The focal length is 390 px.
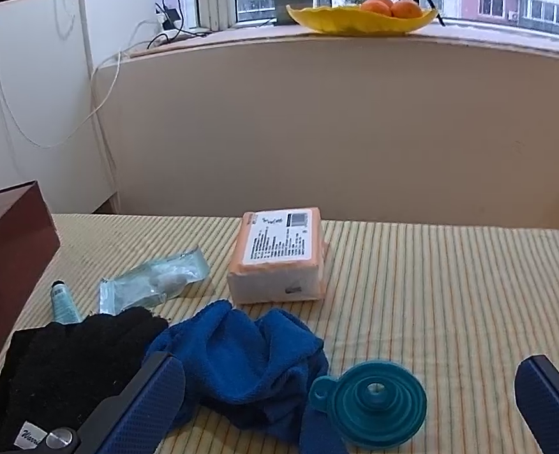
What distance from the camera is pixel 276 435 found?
0.23 meters

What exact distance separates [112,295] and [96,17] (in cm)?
70.8

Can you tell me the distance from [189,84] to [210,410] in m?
0.64

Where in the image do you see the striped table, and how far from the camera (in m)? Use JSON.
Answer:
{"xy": [474, 284], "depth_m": 0.345}

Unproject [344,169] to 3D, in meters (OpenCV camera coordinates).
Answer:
(0.124, -0.112, 0.750)

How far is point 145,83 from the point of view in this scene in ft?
2.51

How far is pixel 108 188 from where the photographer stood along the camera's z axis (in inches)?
35.74

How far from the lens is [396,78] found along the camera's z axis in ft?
2.08

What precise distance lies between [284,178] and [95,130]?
467mm

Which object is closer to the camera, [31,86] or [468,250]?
[468,250]

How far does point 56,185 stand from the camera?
2.424 feet

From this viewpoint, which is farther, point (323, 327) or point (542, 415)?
point (323, 327)

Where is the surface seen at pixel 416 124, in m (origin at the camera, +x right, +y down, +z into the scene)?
(0.243, -0.190, 0.667)

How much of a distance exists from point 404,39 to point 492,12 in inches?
32.83

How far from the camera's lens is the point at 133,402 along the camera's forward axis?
0.08 meters

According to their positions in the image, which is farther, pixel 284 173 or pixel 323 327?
pixel 284 173

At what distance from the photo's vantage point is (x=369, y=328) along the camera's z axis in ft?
1.05

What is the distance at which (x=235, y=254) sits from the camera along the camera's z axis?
370 millimetres
